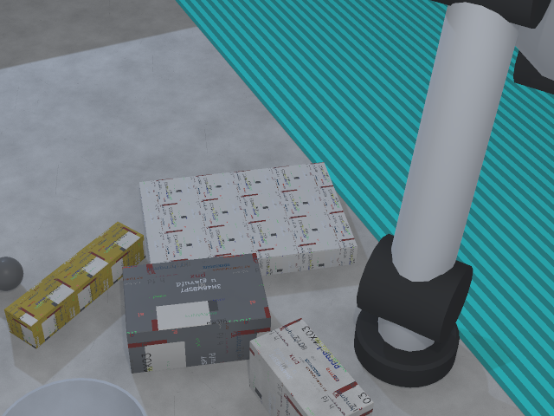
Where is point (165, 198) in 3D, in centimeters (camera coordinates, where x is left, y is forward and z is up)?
(14.1, 114.5, 1.3)

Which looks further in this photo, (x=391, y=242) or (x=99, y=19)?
(x=99, y=19)

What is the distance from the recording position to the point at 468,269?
910 millimetres

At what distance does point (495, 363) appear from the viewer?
1811mm

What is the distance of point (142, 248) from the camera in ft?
3.568

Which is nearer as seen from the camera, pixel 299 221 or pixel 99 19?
pixel 299 221

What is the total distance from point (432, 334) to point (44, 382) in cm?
40.9

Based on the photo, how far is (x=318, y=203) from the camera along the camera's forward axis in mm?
1145

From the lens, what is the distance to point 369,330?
38.37 inches

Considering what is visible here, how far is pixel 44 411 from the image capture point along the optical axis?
2.945ft

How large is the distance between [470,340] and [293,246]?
891 millimetres

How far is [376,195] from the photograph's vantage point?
2205mm

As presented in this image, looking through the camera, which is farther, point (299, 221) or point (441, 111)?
point (299, 221)

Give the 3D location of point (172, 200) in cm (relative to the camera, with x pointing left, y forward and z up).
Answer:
(13.2, 114.2, 0.9)

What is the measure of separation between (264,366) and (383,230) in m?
1.246

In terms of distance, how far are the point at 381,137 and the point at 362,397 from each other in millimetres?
1588

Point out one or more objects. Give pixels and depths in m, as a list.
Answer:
- box (74, 284): 1.012 m
- book (250, 218): 1.119 m

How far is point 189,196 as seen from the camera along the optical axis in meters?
1.149
